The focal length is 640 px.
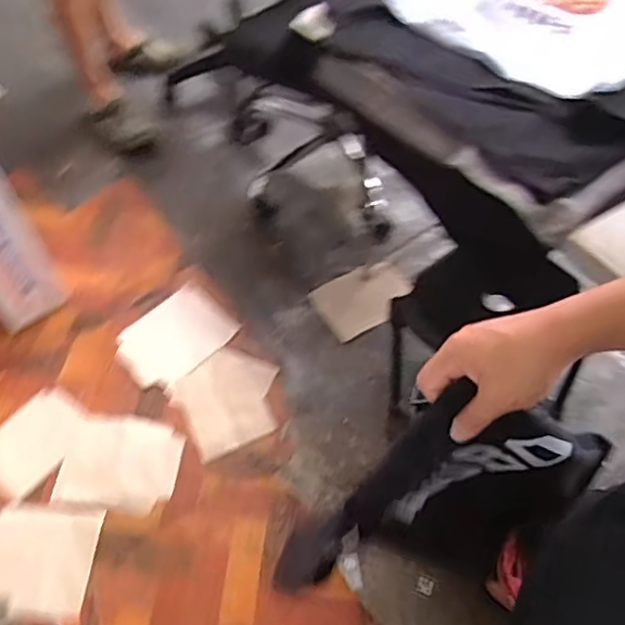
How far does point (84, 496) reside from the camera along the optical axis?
59.98 inches

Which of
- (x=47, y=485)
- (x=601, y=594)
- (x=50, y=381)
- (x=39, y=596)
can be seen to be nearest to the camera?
(x=601, y=594)

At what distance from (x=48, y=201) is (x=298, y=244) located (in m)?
1.06

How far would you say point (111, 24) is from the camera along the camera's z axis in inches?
93.22

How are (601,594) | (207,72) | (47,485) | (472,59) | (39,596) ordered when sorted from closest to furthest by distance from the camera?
(601,594) → (472,59) → (39,596) → (47,485) → (207,72)

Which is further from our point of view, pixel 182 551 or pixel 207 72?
pixel 207 72

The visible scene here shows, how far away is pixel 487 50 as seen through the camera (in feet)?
3.45

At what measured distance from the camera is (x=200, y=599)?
1358 millimetres

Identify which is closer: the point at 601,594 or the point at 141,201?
the point at 601,594

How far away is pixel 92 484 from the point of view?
153.9 cm

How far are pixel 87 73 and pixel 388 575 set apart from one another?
2.04m

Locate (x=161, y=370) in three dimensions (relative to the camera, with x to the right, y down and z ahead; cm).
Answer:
(-40.0, 15.8, 171.6)

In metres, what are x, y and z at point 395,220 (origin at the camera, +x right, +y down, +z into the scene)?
(0.254, -0.274, 1.961)

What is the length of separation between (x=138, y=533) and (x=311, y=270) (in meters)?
0.86

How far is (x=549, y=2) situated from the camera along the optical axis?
111.0cm

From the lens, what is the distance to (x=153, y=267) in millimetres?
2065

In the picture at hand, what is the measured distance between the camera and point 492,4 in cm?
109.8

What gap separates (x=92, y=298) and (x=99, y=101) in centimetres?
82.1

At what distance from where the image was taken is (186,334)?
5.670 feet

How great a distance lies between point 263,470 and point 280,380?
9.63 inches

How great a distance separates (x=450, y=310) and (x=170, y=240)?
3.724 ft

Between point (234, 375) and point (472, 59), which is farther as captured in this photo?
point (234, 375)

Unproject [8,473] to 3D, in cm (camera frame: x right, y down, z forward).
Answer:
(-75.3, 40.3, 160.0)
